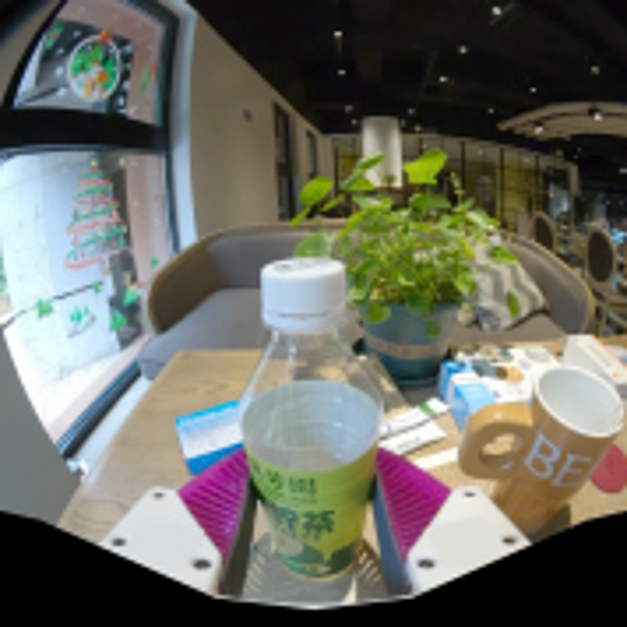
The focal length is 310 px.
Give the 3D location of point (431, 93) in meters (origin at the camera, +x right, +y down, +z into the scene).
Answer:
(1.852, -3.541, 3.650)

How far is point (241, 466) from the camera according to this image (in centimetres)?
11.6

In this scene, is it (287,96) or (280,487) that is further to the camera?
(287,96)

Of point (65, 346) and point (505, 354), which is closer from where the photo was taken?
point (505, 354)

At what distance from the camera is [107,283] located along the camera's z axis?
1.022 meters

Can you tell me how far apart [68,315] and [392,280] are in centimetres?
103.9

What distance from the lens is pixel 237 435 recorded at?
28.6 cm

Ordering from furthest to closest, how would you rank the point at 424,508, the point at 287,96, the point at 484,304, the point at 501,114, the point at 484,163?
the point at 484,163 > the point at 501,114 > the point at 287,96 > the point at 484,304 > the point at 424,508

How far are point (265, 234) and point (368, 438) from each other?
1329 mm

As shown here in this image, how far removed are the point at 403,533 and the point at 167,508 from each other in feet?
0.251

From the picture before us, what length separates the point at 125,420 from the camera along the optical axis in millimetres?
334

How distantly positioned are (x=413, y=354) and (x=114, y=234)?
1228mm

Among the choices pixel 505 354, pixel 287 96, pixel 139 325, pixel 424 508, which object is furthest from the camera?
pixel 287 96

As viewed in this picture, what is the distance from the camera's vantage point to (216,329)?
1043mm

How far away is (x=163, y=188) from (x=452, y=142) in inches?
227.74

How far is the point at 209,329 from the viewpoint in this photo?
41.21 inches

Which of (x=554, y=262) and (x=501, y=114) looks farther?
(x=501, y=114)

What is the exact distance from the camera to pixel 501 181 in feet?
16.704

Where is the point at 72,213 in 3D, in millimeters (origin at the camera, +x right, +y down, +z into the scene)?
(-851, -370, 782)

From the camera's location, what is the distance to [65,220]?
75.2 cm

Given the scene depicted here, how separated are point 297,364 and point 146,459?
29.2 centimetres

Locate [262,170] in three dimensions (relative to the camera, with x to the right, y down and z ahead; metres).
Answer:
(-0.497, -1.397, 2.751)

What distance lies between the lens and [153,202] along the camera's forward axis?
133.1 centimetres
